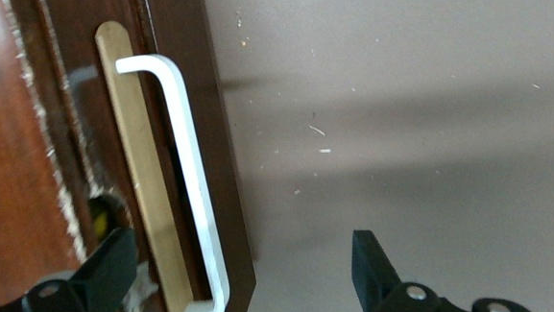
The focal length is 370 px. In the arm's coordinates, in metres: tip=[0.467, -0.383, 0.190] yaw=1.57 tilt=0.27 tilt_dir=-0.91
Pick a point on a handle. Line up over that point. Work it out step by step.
Handle: at (189, 165)
Spot straight below the gripper: (288, 125)
Offset right in the picture ≈ -0.033 m
Offset up in the picture ≈ 0.023 m (measured parallel to the ground, though from here the point appears below the landing spot)
Picture right, in the arm's axes = (cos(yaw), sin(yaw)) = (cos(1.57), sin(1.57)) = (0.001, 1.000)
Picture up, in the arm's axes = (-sin(yaw), cos(yaw)) = (-1.000, 0.001)
Move = offset right * picture right + offset up * picture up = -0.033 * (0.001, 1.000) + 0.023 * (-1.000, 0.001) = (-0.023, -0.033) m
Target = tip + move = (0.467, -0.383) + (-0.023, -0.033) = (0.444, -0.416) m
Distance to move = sqrt((-0.023)^2 + (-0.033)^2) = 0.040 m
Lined up already (within 0.02 m)? 0.040 >= 0.02, so no
